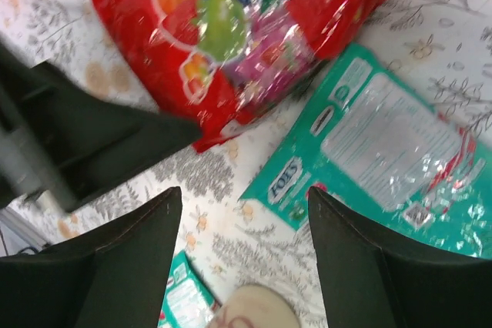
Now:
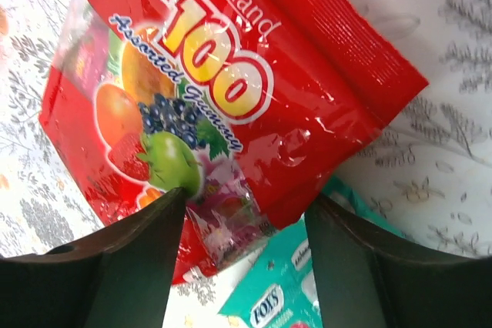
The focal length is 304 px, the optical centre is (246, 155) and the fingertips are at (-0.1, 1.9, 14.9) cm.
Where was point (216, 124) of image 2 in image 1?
out of view
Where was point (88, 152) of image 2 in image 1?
[142, 24]
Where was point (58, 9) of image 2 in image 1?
out of view
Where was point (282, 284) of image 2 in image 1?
[302, 153]
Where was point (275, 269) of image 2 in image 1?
[295, 142]
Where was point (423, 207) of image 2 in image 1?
[426, 62]
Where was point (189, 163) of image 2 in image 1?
[239, 22]
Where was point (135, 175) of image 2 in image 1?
[185, 40]
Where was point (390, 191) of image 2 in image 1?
[400, 51]
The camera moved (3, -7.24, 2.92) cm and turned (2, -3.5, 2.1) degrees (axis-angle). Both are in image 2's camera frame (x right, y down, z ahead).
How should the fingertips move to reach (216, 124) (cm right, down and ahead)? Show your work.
Same point in image 1: out of view, so can't triangulate
Depth ≈ 12.0 cm
Right of the camera = (x - centre x) × depth / focal length = (216 - 246) × 12.0 / 304 = -1.2 cm
Down from the camera = (y - centre y) × depth / focal length = (124 - 155) × 12.0 / 304 = -1.2 cm
Offset = (right, down, depth) - fingertips = (-1.2, -1.2, 12.0) - (-0.1, 1.9, 14.9) = (-1.1, -3.1, -2.9) cm
Between the fingers? no
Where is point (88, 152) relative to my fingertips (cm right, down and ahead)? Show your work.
Same point in image 1: (142, 24)
Lens distortion: small
Corrected for the turn = (142, 24) rotated by (-2, 3.5, -2.1) degrees = (159, 42)
Disparity in y = 42 - 152 = -110 px
Pixels from centre = 42 - 155 = -113 px
Depth = (focal length × move down - pixels from centre × move ahead) / disparity = (304 × (-7.24) - (-113) × 2.92) / (-110) = (-2200.96 - (-329.96)) / (-110) = -1871 / (-110) = 17.0 cm
Right of the camera ≈ -9.0 cm
Down from the camera ≈ -0.1 cm
Offset = (right, down, depth) - fingertips = (-9.0, -0.1, 17.0) - (-0.1, 1.9, 14.9) = (-8.9, -2.0, 2.1) cm
Between the fingers? no
